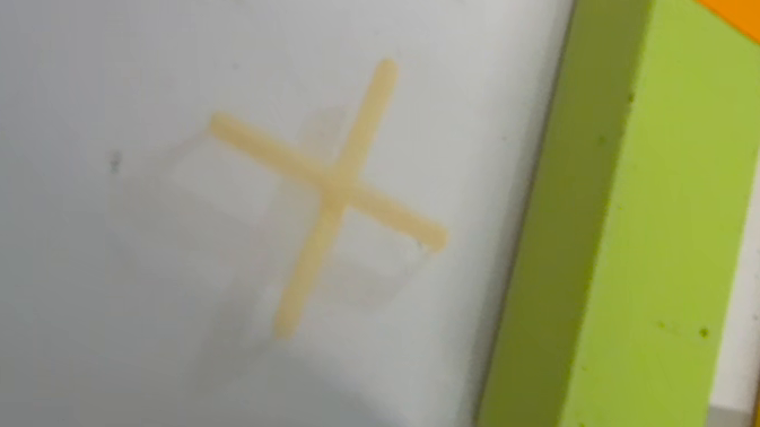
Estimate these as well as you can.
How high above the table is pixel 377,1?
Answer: 0.0 centimeters.
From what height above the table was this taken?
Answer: 7.9 centimeters.
